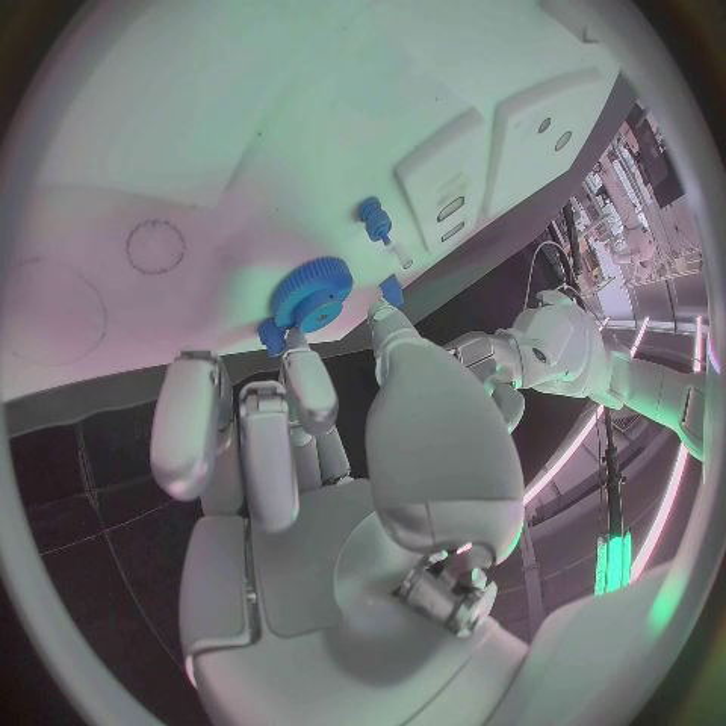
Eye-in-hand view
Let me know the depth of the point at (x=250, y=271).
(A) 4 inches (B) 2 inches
(A) 4 inches
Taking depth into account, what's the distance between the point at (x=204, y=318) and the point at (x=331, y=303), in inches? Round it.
3 inches.
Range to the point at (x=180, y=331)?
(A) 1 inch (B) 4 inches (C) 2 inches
(B) 4 inches
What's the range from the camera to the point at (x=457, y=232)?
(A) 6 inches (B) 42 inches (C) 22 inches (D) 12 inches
(A) 6 inches
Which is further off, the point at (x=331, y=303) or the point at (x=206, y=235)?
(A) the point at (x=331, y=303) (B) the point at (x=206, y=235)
(A) the point at (x=331, y=303)
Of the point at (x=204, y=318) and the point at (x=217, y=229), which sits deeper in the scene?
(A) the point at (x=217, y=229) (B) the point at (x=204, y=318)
(B) the point at (x=204, y=318)
